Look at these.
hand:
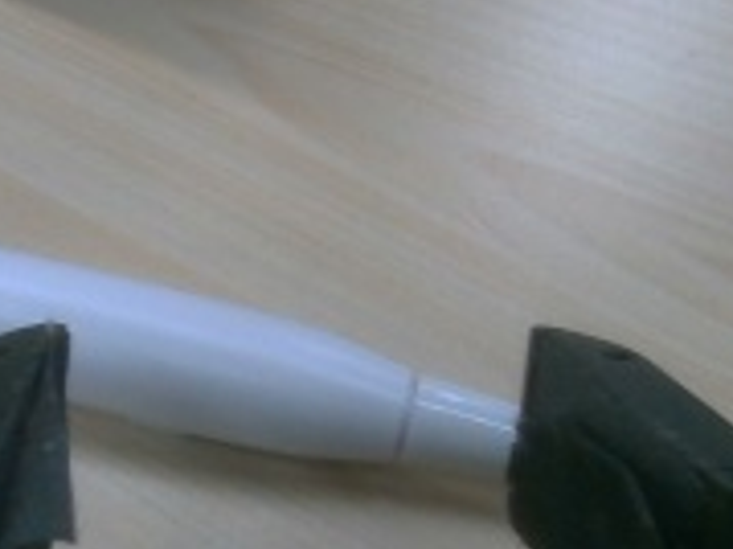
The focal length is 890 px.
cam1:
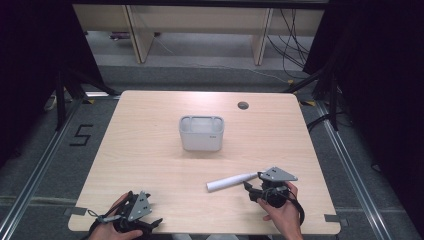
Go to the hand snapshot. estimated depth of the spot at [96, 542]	6 inches
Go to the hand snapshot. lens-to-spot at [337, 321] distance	7 inches
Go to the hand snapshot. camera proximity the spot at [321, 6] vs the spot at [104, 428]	the spot at [104, 428]
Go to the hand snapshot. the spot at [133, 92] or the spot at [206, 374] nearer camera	the spot at [206, 374]
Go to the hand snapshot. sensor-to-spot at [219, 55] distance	9 inches
